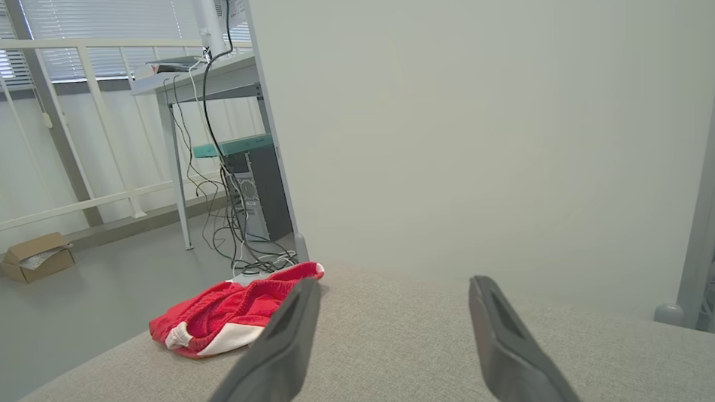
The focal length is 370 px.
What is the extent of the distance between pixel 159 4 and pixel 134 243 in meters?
1.179

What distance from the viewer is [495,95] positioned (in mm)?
636

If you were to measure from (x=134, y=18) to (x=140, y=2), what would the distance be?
0.265 ft

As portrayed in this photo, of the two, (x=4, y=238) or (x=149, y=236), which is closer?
(x=4, y=238)

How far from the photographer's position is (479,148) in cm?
67.5

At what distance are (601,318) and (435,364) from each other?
0.166m

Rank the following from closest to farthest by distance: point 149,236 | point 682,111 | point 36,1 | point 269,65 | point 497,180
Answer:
point 682,111 → point 497,180 → point 269,65 → point 36,1 → point 149,236

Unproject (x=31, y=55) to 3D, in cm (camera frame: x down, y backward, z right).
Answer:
(-59.3, -169.9, -133.5)

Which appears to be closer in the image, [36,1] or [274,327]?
[274,327]

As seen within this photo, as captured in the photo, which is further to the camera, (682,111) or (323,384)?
(682,111)

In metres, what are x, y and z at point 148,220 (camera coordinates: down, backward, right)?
(0.107, -1.997, -1.059)

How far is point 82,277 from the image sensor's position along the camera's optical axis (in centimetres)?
160.0

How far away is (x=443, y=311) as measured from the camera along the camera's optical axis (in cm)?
36.4

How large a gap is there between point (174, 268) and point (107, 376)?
51.72 inches

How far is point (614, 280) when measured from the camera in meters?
0.556

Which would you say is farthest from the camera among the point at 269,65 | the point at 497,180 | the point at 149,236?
the point at 149,236

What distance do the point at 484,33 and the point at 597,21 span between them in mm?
167

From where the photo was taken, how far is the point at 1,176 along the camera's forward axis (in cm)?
170.8

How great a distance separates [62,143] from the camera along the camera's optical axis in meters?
1.818

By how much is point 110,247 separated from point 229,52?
4.654 ft

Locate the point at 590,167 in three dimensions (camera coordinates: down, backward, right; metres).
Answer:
(-0.053, -0.554, 0.359)

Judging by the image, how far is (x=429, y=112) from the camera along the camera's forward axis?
0.732 metres

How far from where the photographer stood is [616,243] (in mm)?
547
